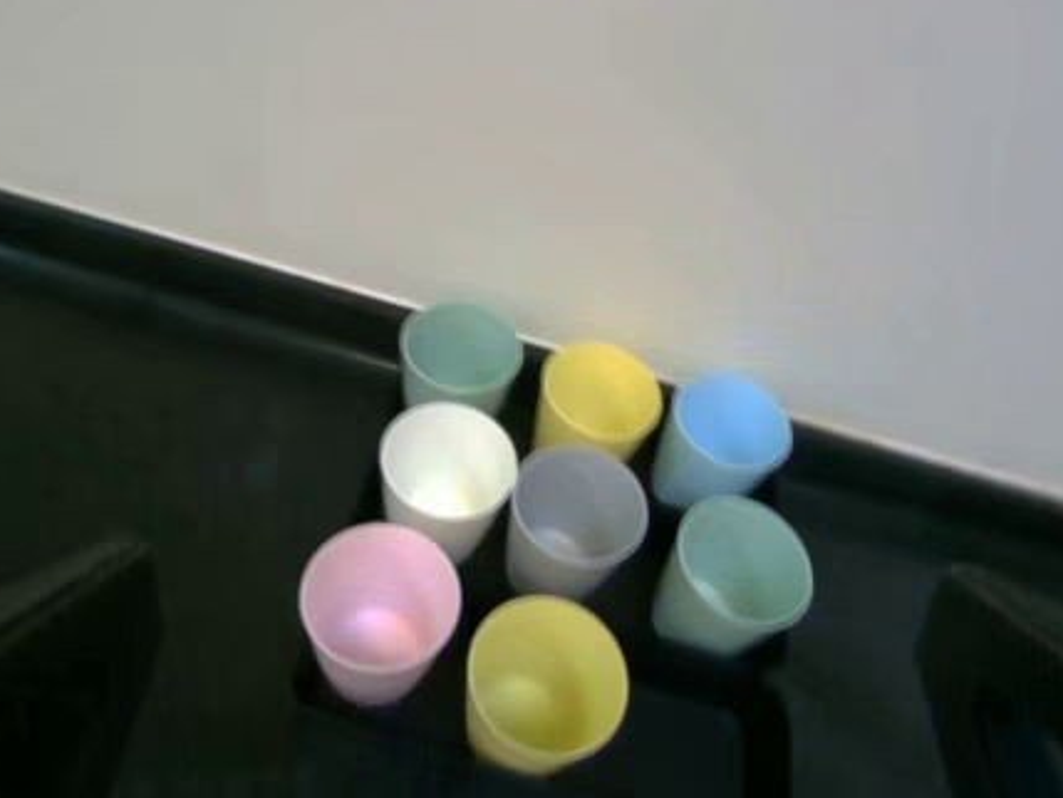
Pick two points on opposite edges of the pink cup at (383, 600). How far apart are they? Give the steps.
True size: about 7.8 cm
Endpoints: (320, 665), (437, 547)
Size in pixels = sqrt((437 - 320)^2 + (665 - 547)^2) = 166 px
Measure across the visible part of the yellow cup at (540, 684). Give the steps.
True size: about 7.8 cm
Endpoints: (470, 681), (628, 689)
Size in pixels = sqrt((628 - 470)^2 + (689 - 681)^2) = 158 px
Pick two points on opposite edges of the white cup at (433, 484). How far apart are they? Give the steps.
True size: about 7.7 cm
Endpoints: (408, 526), (479, 412)
Size in pixels = sqrt((479 - 408)^2 + (526 - 412)^2) = 134 px
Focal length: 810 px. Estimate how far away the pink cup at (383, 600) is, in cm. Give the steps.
Depth = focal length * true size / size in pixels = 810 * 7.8 / 166 = 38.1 cm
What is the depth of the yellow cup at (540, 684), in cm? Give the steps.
Depth = focal length * true size / size in pixels = 810 * 7.8 / 158 = 40.0 cm
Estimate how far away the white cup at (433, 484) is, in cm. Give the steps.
Depth = focal length * true size / size in pixels = 810 * 7.7 / 134 = 46.5 cm
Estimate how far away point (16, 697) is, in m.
0.079
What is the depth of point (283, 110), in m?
0.475
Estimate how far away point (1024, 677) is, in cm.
7.1
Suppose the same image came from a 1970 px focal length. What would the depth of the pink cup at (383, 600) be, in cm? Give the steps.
Depth = focal length * true size / size in pixels = 1970 * 7.8 / 166 = 92.6 cm
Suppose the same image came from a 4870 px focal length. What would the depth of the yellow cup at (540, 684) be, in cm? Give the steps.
Depth = focal length * true size / size in pixels = 4870 * 7.8 / 158 = 240.4 cm
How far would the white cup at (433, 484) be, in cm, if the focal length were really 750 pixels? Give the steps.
Depth = focal length * true size / size in pixels = 750 * 7.7 / 134 = 43.1 cm
